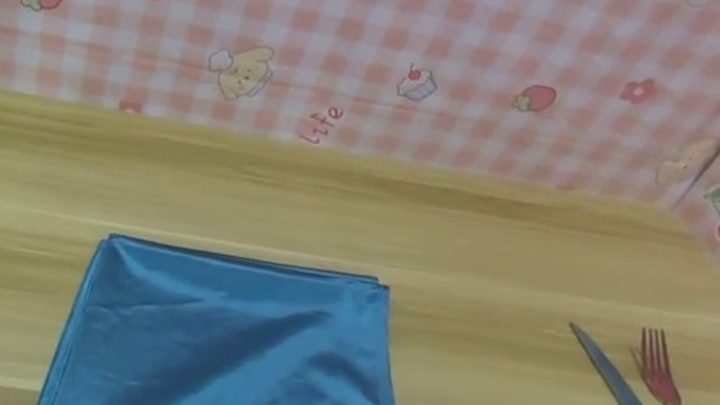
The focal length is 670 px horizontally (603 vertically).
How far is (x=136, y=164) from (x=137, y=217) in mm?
75

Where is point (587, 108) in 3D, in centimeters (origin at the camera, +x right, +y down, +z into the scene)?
(23.6, -11.2, 74.8)

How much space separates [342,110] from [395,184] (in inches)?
4.07

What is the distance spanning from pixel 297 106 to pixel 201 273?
0.249 meters

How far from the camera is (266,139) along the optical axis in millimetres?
721

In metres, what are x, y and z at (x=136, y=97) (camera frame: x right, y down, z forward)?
(-0.235, -0.121, 0.679)

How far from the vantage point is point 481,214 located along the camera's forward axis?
2.443 ft

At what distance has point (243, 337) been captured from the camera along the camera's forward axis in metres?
0.524

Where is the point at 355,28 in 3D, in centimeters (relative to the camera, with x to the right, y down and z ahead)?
(-0.3, -18.6, 64.3)

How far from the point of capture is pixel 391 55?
67.4 centimetres

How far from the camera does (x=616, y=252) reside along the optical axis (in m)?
0.777

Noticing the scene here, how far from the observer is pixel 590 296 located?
0.707 metres

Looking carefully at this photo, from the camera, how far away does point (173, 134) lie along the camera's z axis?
0.675 meters

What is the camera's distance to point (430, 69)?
2.271 feet

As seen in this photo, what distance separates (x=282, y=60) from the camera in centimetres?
66.4

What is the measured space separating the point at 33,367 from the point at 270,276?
19.7 centimetres
